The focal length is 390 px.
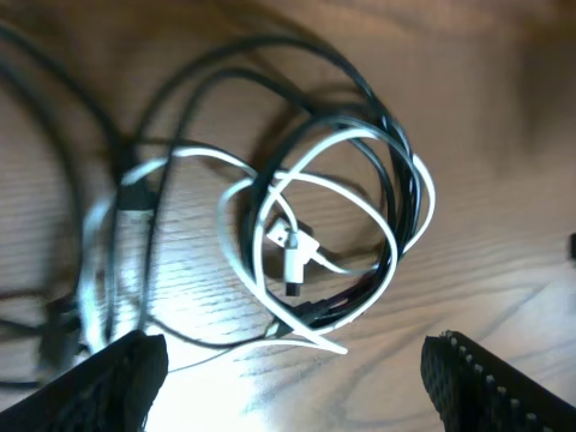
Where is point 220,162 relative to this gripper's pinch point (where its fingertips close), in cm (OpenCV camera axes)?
(-3.4, -6.0, 9.5)

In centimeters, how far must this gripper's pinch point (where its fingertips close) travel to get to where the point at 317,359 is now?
15.4

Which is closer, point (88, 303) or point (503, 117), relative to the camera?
point (88, 303)

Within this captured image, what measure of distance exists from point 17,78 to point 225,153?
3.40 inches

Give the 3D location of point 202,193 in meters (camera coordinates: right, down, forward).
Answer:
(-0.041, -0.011, 0.190)

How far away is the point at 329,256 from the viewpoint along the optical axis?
226 mm

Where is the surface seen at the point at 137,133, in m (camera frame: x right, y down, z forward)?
(-0.067, -0.036, 0.174)

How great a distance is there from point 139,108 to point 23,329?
0.110m

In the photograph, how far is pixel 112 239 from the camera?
17.9cm

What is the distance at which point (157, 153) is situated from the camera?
179mm

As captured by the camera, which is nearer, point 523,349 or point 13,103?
point 13,103

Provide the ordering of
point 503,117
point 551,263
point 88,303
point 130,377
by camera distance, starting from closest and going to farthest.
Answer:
point 130,377, point 88,303, point 503,117, point 551,263

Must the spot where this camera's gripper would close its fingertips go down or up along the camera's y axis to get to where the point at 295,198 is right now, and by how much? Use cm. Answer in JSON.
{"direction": "up", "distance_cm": 4.3}

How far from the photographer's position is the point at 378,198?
0.230 m

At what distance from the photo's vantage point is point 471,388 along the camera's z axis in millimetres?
78

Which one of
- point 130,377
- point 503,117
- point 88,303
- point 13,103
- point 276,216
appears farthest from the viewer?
point 503,117

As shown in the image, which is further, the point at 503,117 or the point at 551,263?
the point at 551,263

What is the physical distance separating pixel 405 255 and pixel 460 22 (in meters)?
0.143

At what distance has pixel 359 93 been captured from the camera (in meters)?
0.210

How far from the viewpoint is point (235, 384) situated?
221 millimetres

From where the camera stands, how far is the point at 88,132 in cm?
16.6

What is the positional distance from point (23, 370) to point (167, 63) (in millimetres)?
153

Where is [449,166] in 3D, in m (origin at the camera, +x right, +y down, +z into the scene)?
(0.103, -0.032, 0.246)

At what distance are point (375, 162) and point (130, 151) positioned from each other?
129 millimetres

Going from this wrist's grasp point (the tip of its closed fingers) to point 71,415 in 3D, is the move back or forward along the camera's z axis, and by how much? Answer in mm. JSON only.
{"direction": "back", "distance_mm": 31}

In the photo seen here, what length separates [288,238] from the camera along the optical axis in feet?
0.698

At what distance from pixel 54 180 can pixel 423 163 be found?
195 millimetres
